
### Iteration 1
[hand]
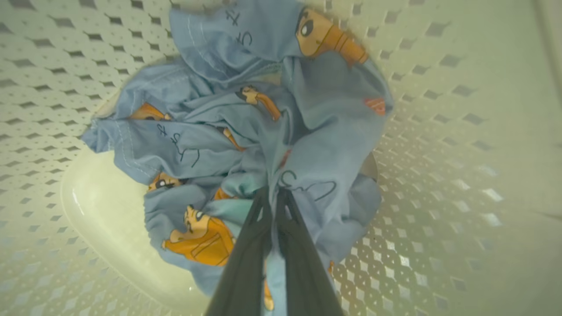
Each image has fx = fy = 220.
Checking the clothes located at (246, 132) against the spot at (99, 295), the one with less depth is the clothes located at (246, 132).

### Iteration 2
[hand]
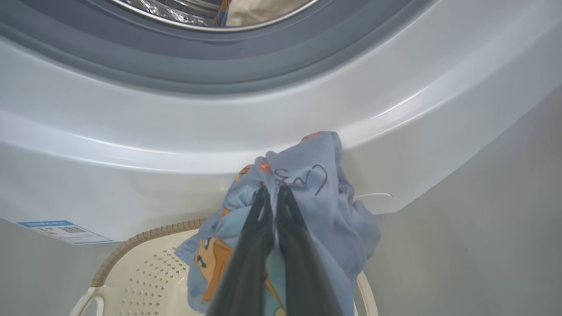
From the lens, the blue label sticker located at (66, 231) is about 0.277 m away.
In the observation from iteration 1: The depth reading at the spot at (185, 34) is 0.119 m.
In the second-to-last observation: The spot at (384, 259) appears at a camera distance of 0.146 m.
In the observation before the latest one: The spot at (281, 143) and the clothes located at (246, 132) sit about 0.036 m from each other.
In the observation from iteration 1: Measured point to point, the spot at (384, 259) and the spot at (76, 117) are 0.225 m apart.
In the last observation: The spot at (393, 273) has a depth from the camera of 0.365 m.
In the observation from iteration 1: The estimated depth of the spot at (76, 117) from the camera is 0.132 m.
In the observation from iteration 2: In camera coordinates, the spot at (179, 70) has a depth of 0.148 m.
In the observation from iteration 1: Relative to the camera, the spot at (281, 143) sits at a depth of 0.109 m.
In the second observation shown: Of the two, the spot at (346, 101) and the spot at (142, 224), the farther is the spot at (142, 224).
